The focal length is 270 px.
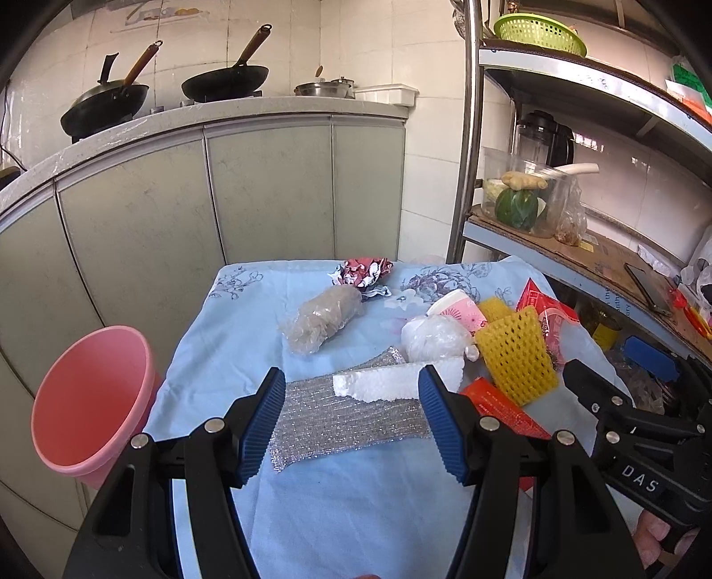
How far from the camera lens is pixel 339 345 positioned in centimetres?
28.3

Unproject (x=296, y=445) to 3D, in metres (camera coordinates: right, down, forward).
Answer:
(-0.041, 0.101, 0.172)

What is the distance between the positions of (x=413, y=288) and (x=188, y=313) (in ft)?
2.078

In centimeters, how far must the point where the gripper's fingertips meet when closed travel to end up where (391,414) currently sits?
9.6

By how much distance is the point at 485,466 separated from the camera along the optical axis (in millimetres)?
60

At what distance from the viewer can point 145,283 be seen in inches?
21.60

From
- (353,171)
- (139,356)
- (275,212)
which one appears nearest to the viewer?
(139,356)

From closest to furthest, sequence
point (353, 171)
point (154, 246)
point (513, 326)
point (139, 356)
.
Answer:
1. point (513, 326)
2. point (139, 356)
3. point (154, 246)
4. point (353, 171)

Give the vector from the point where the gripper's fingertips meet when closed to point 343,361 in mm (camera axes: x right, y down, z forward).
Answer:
(-10, 23, 135)

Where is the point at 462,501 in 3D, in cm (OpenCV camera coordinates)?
(7.8, 14.4, 14.8)

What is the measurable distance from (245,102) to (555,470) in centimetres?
78.0

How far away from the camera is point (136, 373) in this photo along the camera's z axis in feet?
1.004

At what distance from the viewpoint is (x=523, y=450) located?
65 millimetres

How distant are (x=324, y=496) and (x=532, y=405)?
0.204m

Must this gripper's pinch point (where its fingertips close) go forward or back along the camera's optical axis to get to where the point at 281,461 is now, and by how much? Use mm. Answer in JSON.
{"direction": "forward", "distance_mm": 29}

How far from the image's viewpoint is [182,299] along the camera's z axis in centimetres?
64.8

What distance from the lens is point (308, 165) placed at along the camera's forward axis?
2.449 feet

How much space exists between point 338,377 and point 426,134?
3.367 feet

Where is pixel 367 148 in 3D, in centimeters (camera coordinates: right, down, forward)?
(4.9, -54.7, 86.9)

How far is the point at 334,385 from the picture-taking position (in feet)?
0.678

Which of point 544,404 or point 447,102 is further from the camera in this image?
point 447,102

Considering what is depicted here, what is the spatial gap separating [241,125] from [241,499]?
2.426ft

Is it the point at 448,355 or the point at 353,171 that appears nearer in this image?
the point at 448,355

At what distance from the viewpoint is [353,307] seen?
0.984ft

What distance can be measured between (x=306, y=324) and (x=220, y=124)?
0.590 meters

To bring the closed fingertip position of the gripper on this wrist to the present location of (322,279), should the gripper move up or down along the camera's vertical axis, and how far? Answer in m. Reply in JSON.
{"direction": "up", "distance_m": 0.066}

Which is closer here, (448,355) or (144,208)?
(448,355)
